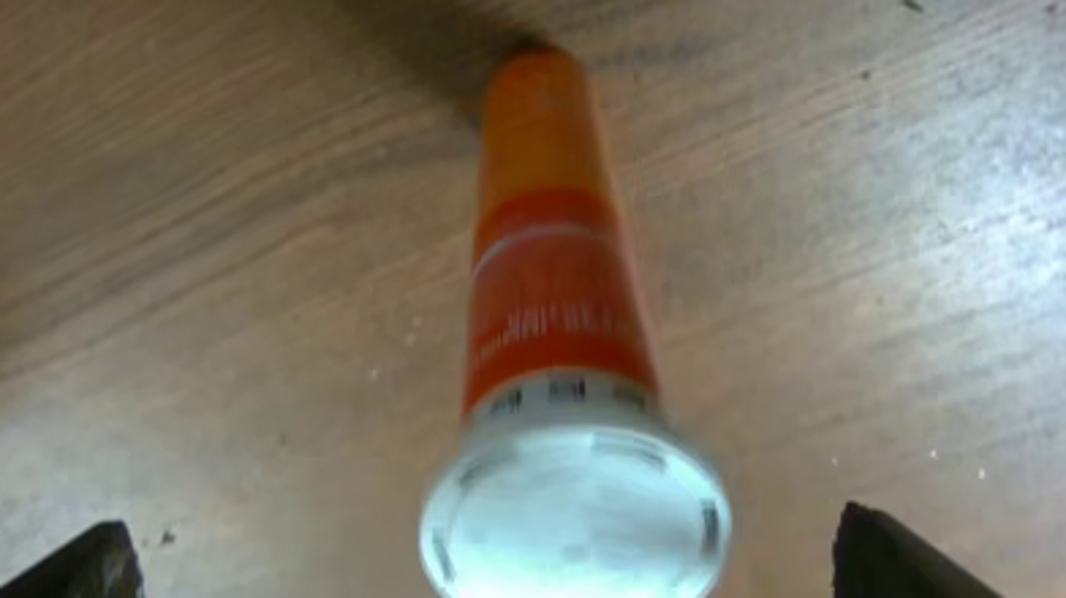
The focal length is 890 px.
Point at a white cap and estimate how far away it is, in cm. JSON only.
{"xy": [577, 512], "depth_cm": 9.2}
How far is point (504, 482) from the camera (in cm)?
9.2
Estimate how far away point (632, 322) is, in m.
0.114
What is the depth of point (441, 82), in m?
0.212
